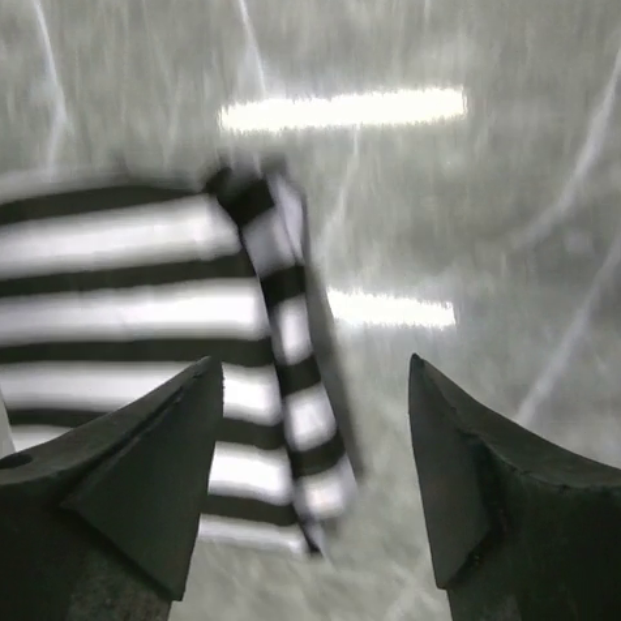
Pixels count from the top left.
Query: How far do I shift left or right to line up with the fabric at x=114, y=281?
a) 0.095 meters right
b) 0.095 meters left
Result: b
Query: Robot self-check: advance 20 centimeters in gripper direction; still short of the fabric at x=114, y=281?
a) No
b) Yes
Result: a
